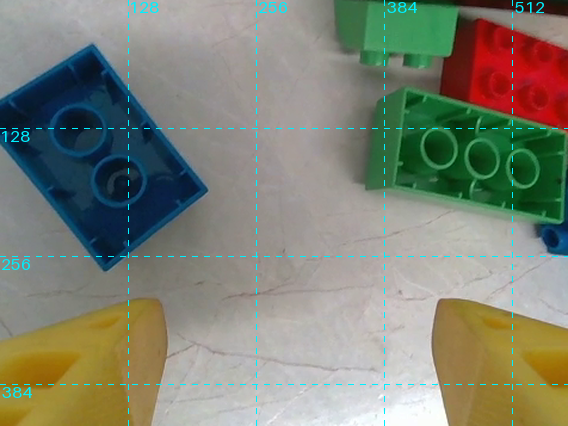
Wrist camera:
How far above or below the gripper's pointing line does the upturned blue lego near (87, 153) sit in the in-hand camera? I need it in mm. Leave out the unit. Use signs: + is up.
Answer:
21
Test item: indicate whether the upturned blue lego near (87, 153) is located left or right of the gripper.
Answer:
left
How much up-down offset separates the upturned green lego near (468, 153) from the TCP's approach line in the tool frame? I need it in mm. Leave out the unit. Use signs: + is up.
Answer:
3
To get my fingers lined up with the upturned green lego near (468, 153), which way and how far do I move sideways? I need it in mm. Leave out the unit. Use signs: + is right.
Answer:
56
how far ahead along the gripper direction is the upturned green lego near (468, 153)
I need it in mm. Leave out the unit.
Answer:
70
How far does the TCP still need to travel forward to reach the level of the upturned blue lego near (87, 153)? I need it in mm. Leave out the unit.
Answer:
34
